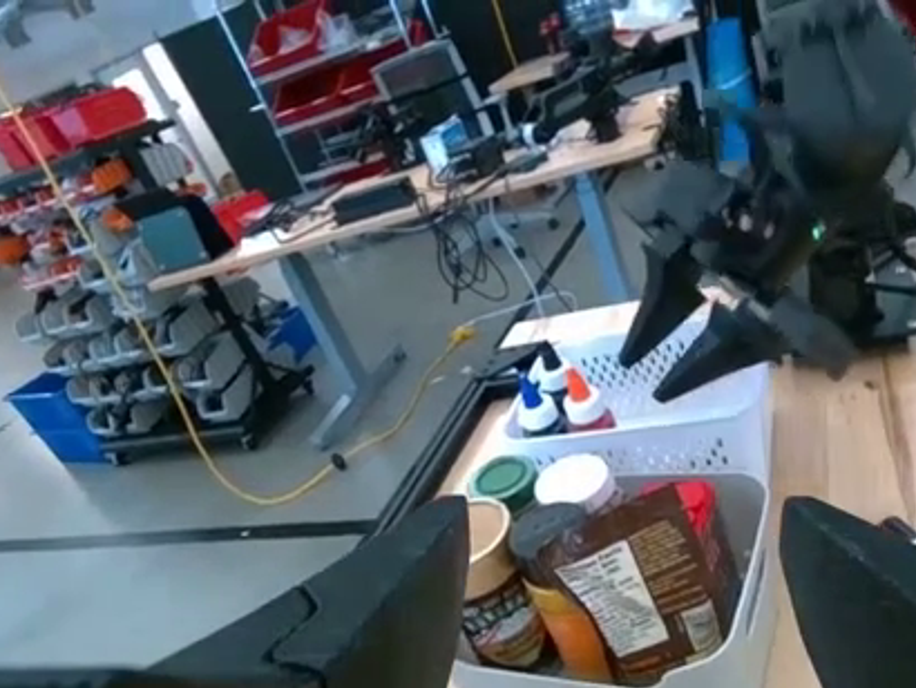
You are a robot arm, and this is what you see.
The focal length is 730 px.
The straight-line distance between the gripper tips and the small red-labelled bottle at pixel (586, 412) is 403 mm.
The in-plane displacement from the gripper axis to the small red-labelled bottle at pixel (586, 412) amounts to 4 mm to the right and 122 mm down.
